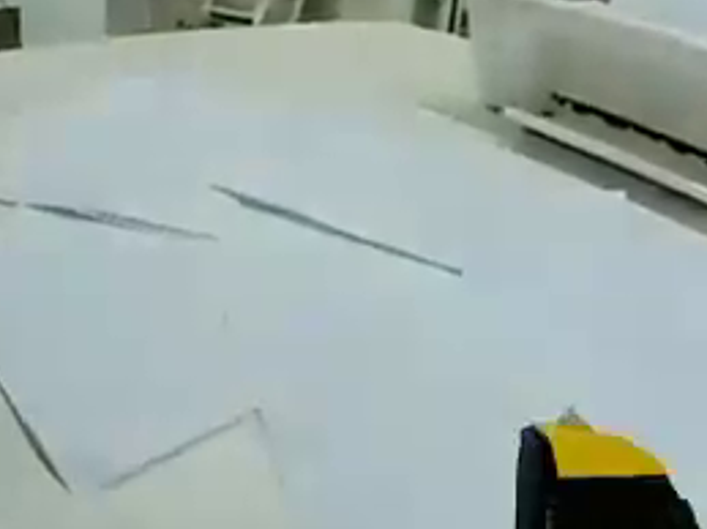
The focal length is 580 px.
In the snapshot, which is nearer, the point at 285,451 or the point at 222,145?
the point at 285,451

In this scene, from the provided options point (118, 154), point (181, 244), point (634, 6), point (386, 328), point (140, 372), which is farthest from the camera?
point (634, 6)

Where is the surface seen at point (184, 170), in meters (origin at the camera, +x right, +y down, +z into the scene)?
(-0.120, -0.066, 0.391)

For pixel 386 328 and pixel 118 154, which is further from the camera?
pixel 118 154

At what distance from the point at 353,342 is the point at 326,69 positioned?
0.551 metres

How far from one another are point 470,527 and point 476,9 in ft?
1.787

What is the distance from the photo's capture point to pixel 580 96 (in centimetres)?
61.8

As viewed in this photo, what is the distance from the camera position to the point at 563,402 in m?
0.248

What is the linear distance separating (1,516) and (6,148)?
324 millimetres

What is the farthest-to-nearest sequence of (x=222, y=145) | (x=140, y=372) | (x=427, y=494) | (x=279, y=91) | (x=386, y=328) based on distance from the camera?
(x=279, y=91) → (x=222, y=145) → (x=386, y=328) → (x=140, y=372) → (x=427, y=494)

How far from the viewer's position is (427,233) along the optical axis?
0.368 meters

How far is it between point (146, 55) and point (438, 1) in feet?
12.826

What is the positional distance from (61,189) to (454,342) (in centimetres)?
25.9

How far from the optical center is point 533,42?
56.3 cm

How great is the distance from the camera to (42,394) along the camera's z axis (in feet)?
0.643

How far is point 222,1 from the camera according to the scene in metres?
3.460

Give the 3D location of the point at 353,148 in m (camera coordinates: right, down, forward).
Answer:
(0.001, -0.098, 0.482)

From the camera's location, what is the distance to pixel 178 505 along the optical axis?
172 millimetres

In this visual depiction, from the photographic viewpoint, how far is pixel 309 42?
90.0cm

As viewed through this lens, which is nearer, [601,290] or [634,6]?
[601,290]

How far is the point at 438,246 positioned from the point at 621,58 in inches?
13.88

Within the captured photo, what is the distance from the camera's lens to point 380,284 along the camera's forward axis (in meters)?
0.310

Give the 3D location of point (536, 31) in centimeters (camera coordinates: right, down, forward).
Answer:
(20.2, -23.5, 55.1)
